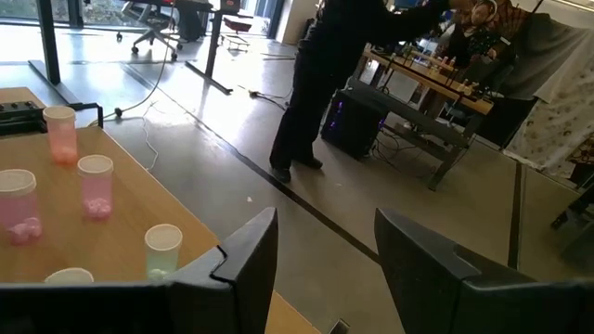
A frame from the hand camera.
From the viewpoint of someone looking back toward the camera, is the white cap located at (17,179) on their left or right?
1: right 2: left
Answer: 1
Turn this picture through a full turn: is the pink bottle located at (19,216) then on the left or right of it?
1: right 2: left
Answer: 2
